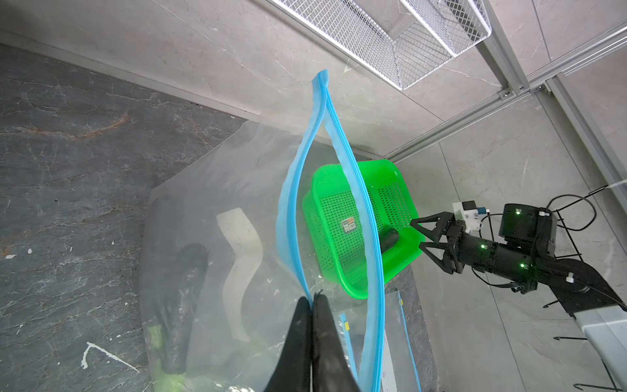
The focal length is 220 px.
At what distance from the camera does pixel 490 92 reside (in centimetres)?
61.4

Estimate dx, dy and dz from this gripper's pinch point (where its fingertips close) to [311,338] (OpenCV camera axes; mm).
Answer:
(0, -2, -20)

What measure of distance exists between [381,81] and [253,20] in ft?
1.001

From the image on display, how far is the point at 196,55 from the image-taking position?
15.70 inches

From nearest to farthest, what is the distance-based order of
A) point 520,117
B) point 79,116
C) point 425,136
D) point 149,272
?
point 149,272 → point 79,116 → point 520,117 → point 425,136

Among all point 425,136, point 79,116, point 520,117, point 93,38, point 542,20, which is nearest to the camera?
point 79,116

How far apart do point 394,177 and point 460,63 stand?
0.306 metres

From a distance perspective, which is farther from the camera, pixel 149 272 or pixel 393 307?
pixel 393 307

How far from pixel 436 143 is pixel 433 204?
0.647 ft

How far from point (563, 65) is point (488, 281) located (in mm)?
541

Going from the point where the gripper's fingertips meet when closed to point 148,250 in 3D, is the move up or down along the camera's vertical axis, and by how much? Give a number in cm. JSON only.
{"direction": "down", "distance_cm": 3.1}

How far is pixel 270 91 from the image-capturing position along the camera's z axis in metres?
0.495

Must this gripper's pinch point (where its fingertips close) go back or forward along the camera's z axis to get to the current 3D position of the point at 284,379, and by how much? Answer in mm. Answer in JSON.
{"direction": "back", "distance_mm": 38}

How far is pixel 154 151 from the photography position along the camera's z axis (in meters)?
0.372

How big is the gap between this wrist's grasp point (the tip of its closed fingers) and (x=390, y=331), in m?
0.585

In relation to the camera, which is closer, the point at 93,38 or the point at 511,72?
the point at 93,38

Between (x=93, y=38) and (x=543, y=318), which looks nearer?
(x=93, y=38)

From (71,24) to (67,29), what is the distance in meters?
0.014

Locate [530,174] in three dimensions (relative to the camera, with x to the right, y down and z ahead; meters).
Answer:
(0.574, -0.032, 0.575)

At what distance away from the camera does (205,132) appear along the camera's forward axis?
0.438 meters

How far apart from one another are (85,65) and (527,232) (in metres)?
0.783

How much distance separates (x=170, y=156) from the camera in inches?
15.13

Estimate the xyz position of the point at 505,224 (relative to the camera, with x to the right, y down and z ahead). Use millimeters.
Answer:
(353, 64, 400)

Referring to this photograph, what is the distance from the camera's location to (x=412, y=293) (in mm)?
683

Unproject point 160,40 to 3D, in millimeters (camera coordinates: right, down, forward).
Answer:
(-256, -231, 367)

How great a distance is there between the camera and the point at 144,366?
0.928 ft

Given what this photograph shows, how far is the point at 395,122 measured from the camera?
681 mm
